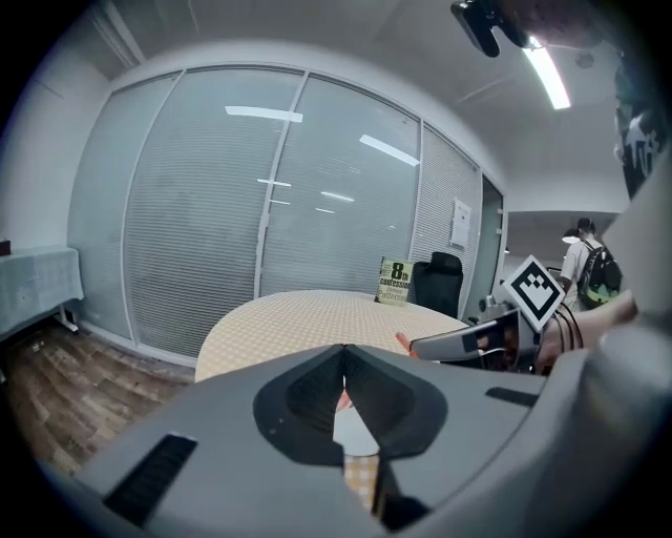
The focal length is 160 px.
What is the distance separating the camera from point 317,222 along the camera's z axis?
979 millimetres

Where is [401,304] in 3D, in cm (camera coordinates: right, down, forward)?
(33.7, 19.8, 81.2)

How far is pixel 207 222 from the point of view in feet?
2.516

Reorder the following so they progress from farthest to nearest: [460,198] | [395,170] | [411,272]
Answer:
[460,198] → [395,170] → [411,272]

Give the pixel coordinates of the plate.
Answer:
[356,434]

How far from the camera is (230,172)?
76.3cm

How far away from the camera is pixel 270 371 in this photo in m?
0.074

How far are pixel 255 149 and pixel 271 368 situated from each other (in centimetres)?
116.5

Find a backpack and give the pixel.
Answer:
(588,268)

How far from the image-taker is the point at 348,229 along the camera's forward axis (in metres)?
1.047

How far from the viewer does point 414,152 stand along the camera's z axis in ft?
3.674

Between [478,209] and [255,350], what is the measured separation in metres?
2.399

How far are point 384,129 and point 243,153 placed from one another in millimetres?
1071

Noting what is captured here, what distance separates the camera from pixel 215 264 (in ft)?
2.685

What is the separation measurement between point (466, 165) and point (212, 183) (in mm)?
2428

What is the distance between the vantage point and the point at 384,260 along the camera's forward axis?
2.703 feet

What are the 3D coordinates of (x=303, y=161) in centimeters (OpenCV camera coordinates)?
(-22.5, -68.0, 89.0)

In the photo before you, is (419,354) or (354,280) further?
(354,280)

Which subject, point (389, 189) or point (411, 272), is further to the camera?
point (389, 189)
